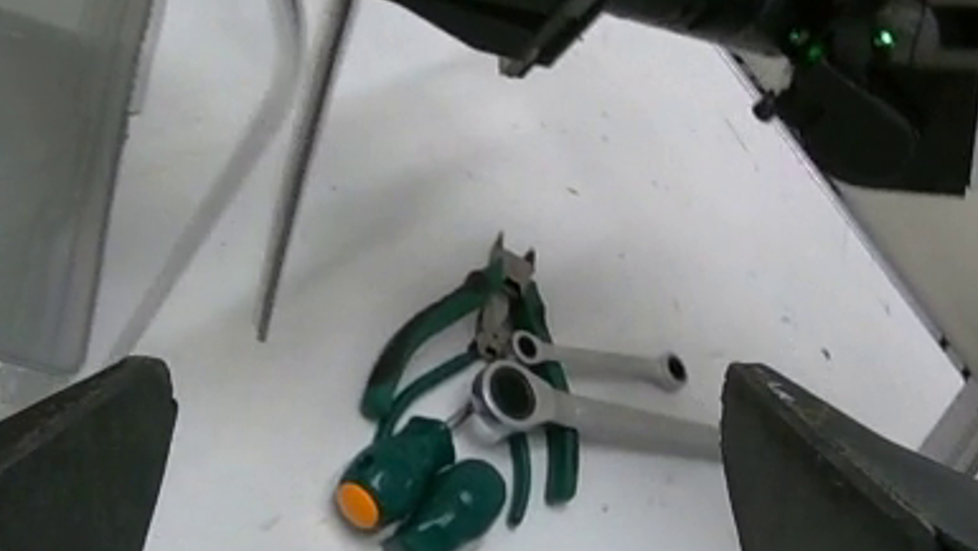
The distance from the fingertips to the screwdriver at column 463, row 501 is 31.0cm.
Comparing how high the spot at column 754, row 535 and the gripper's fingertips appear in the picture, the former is lower.
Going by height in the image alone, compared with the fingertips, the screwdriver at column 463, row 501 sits lower.
